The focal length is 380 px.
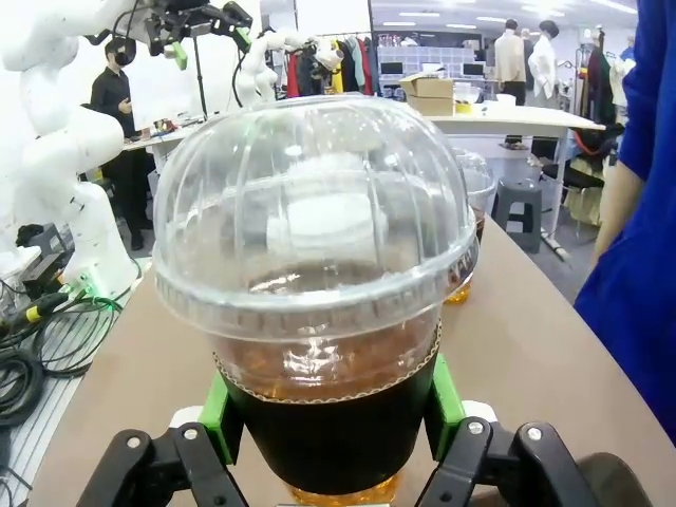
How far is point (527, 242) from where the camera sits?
221.9 centimetres

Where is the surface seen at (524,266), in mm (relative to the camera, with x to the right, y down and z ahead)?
(265, 5, 505)

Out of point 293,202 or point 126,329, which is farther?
point 126,329

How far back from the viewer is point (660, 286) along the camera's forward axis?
1.011 ft

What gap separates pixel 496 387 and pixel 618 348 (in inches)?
7.90

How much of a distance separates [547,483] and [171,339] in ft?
1.43

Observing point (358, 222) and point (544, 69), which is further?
point (544, 69)

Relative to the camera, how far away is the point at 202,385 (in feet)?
1.18

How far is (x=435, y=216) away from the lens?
8.4 centimetres

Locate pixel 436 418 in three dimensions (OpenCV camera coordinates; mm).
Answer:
(31, 50, 113)

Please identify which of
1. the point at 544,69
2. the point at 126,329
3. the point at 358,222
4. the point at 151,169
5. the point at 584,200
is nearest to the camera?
the point at 358,222

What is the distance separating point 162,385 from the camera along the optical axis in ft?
1.18

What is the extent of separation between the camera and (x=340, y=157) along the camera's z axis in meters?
0.08

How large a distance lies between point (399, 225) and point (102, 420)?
38.0 cm

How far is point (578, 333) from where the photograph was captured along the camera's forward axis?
0.37m

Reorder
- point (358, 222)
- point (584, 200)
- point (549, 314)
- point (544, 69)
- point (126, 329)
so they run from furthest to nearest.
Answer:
point (544, 69), point (584, 200), point (126, 329), point (549, 314), point (358, 222)

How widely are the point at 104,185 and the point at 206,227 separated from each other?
3.86 meters

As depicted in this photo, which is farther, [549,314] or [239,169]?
[549,314]

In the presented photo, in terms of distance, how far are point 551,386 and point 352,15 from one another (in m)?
4.99

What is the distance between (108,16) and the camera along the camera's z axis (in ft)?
1.63

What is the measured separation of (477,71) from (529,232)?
144.27 inches

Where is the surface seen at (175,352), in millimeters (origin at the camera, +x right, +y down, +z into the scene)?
(-186, 102, 405)

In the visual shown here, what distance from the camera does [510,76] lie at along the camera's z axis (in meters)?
4.13
